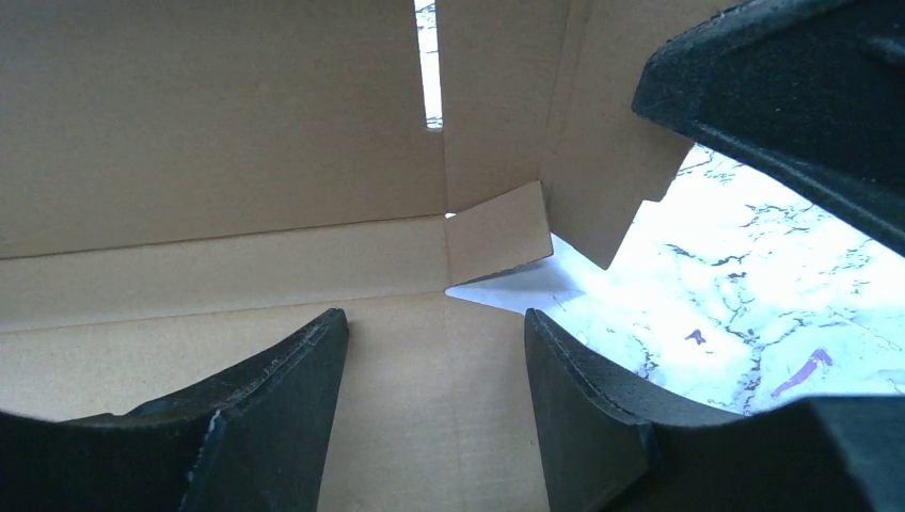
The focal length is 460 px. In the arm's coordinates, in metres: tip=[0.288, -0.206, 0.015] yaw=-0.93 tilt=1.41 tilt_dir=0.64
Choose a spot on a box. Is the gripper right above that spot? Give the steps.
Box: at (234, 186)
Spot straight below the gripper: (434, 321)
Gap right in the image ≈ -0.060 m
Gap up in the image ≈ 0.030 m
Image right, in the arm's axes = (cos(yaw), sin(yaw)) = (cos(-0.93), sin(-0.93)) = (0.598, -0.802)
Image up, in the arm's axes = (-sin(yaw), cos(yaw)) = (0.802, 0.598)
Move = gap right × image right + gap up × image up = -0.060 × (0.598, -0.802) + 0.030 × (0.802, 0.598) = (-0.012, 0.066) m
Target = tip + move = (0.288, -0.206) + (-0.012, 0.066) = (0.276, -0.140) m
Length of the move = √((-0.012)² + 0.066²) = 0.067 m
Lined up (within 0.02 m)? 0.067 ≥ 0.02, so no
